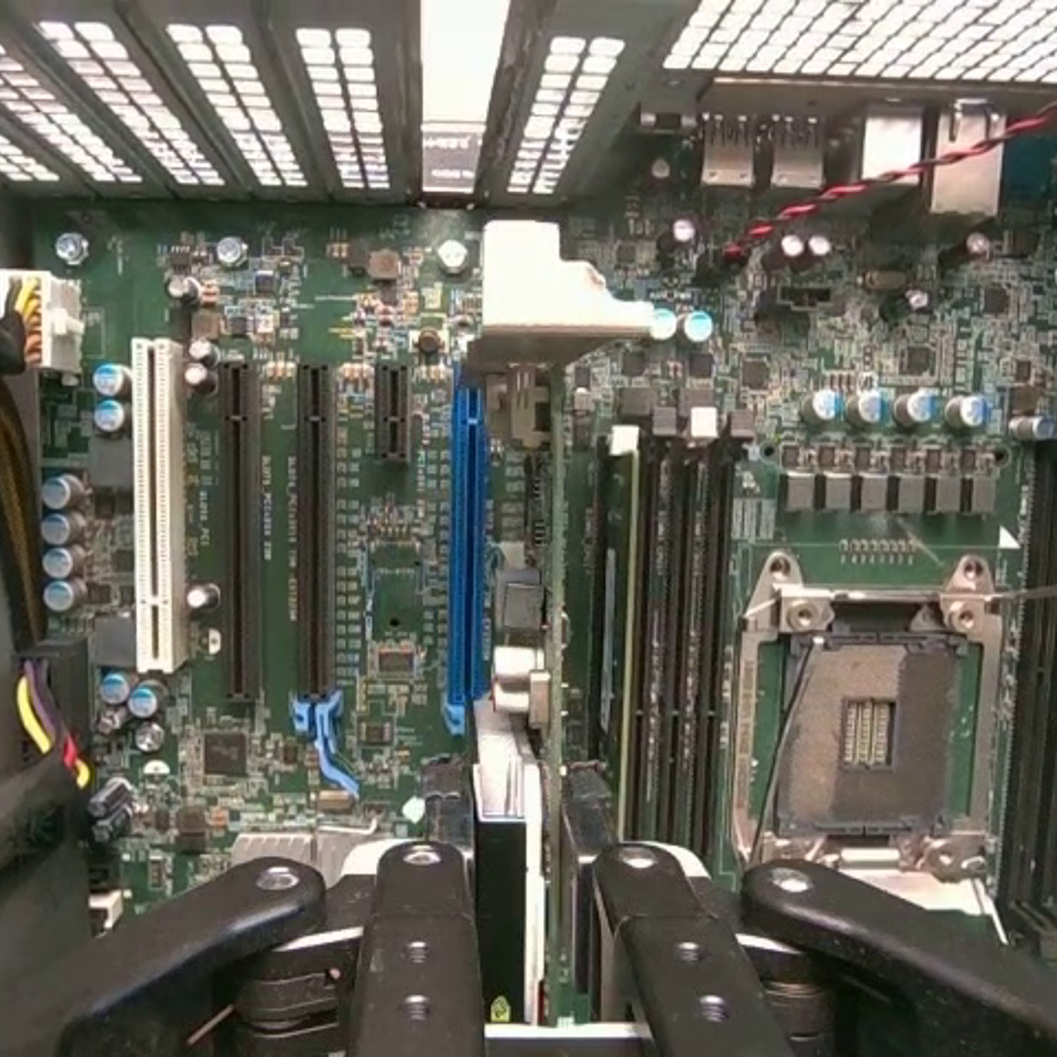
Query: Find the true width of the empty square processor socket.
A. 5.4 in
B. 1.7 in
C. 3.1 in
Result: C
